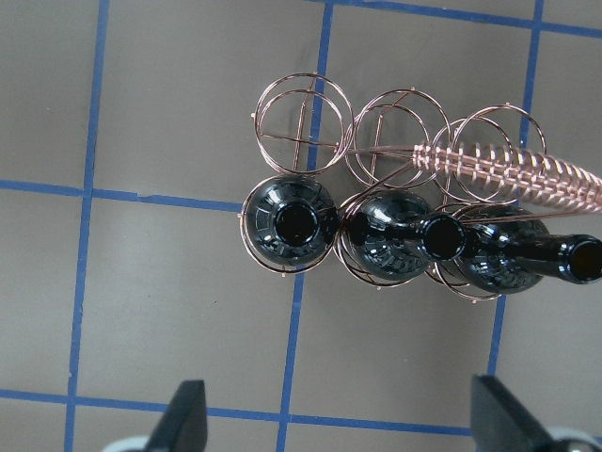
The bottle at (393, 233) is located 0.157 m from the end effector's fingertips.
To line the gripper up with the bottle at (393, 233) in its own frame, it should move 0.050 m right and 0.041 m up.
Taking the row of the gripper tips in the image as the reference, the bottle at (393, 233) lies above it.
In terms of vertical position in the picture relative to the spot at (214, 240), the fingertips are further down.
